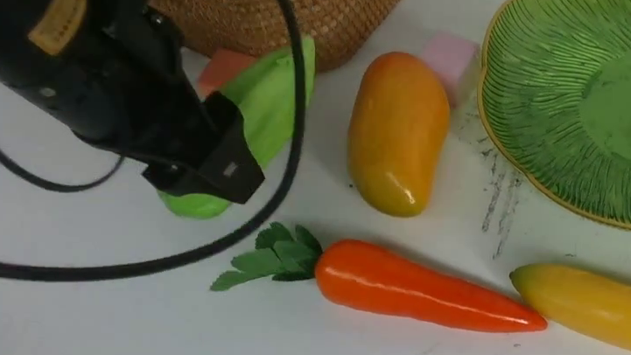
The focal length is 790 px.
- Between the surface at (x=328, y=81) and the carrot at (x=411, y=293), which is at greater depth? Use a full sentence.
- Between the carrot at (x=411, y=293) and the surface at (x=328, y=81), the one that lies farther from the camera is the surface at (x=328, y=81).
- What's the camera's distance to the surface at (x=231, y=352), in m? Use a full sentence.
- In this image, the depth of the surface at (x=231, y=352) is roughly 0.510 m.
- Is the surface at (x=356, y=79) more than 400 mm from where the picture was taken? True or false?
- True
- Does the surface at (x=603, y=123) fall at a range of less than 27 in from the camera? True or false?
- True
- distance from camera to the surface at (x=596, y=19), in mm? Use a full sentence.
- Relative to the camera, the surface at (x=596, y=19) sits at a depth of 581 mm.
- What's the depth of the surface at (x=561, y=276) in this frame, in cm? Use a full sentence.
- The surface at (x=561, y=276) is at a depth of 45.3 cm.
